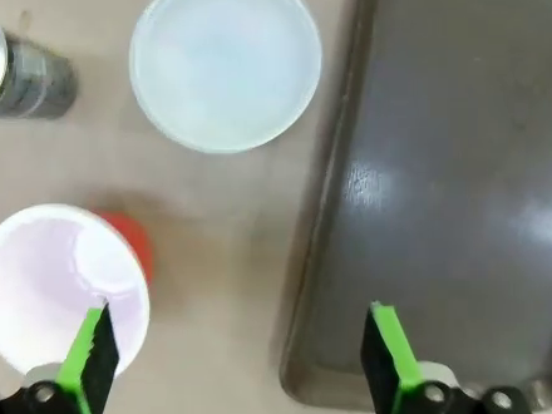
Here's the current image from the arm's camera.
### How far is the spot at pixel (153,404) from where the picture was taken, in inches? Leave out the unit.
13.3

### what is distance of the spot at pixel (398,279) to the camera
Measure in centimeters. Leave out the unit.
33.8

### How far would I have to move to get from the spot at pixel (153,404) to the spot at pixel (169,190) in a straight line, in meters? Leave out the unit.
0.178

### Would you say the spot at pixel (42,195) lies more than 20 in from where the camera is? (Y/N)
N.

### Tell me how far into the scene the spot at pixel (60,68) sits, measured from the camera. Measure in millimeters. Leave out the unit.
266

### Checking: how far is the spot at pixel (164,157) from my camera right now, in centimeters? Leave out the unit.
31.2

